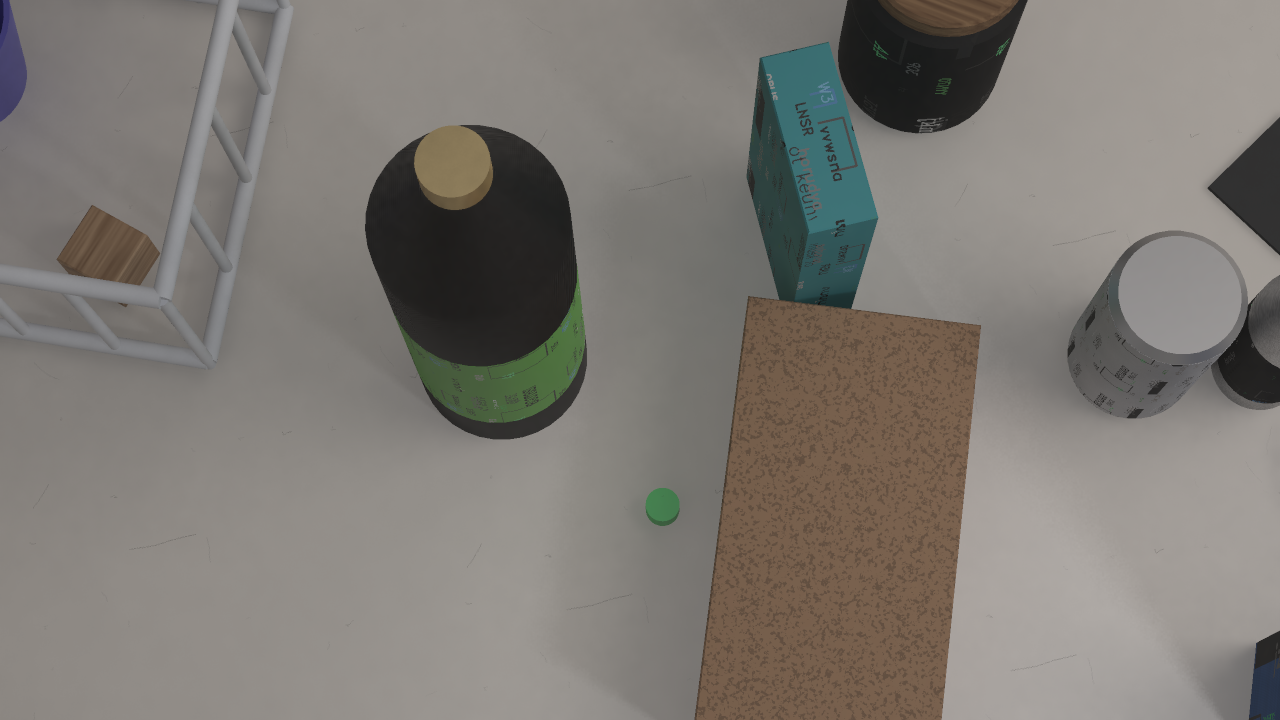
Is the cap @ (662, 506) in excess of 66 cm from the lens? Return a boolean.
true
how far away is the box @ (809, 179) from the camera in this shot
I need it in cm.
around 106.0 cm
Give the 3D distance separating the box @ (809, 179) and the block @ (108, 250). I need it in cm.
around 37.8 cm
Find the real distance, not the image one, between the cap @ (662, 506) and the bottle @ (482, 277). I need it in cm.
around 25.7 cm
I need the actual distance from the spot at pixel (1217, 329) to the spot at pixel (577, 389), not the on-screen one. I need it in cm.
around 32.4 cm
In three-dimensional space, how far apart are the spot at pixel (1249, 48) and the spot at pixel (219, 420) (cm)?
around 58.5 cm
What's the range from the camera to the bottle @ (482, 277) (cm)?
around 96.3 cm
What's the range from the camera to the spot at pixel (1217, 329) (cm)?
around 109.2 cm
